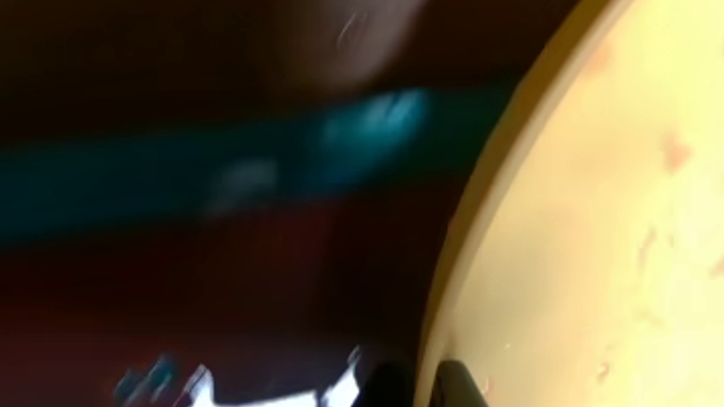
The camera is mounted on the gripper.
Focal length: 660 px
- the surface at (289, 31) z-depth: 9.2 centimetres
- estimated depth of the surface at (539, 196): 8.8 centimetres
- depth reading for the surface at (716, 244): 10.0 centimetres
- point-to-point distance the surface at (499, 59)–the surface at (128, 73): 5.3 centimetres
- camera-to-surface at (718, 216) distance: 9.8 centimetres
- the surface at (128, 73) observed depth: 9.0 centimetres
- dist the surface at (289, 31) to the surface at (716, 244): 7.4 centimetres
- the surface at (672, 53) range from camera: 8.5 centimetres
